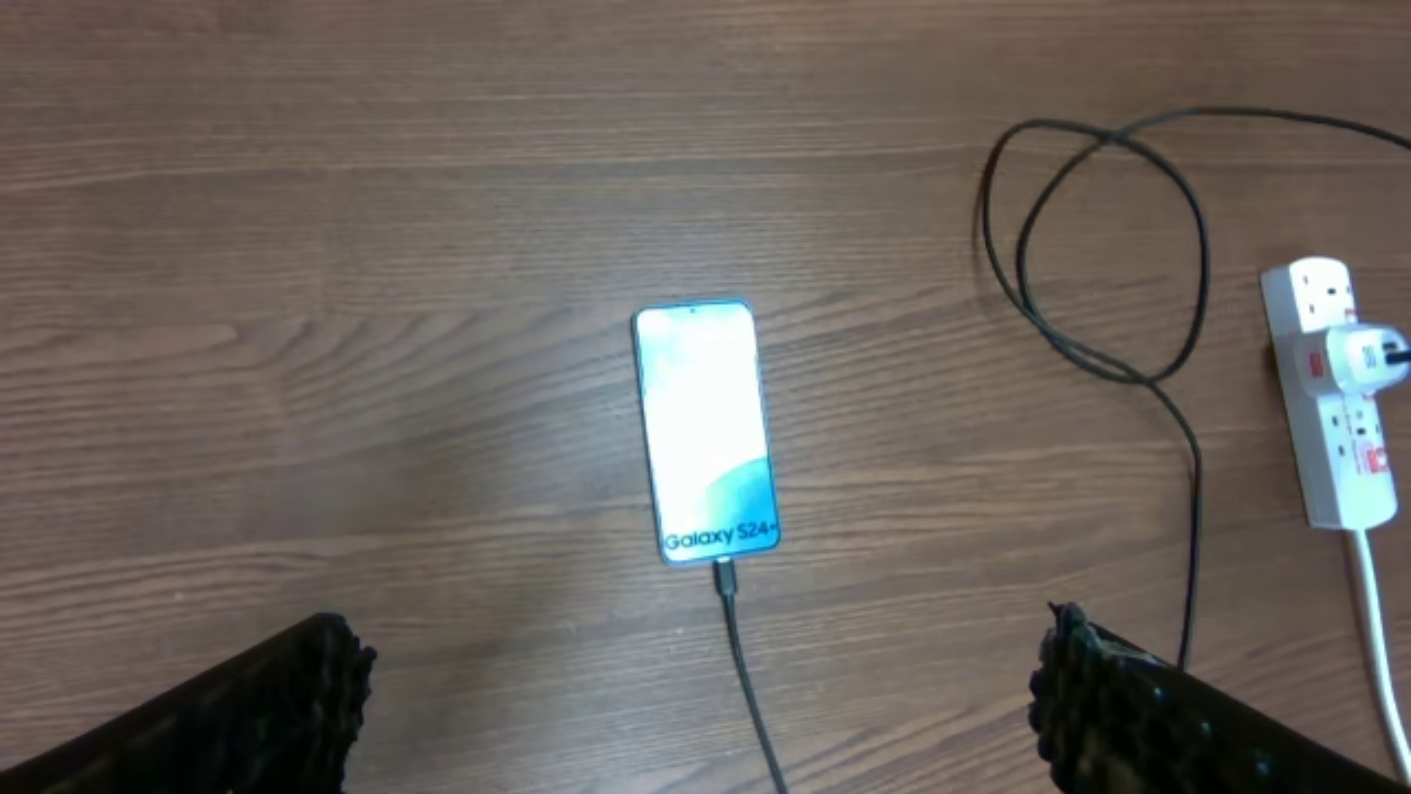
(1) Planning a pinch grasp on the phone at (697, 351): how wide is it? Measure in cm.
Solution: 7 cm
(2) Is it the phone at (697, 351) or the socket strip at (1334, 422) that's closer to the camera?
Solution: the phone
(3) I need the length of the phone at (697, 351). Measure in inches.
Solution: 6 in
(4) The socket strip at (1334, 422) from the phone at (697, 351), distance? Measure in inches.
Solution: 19 in
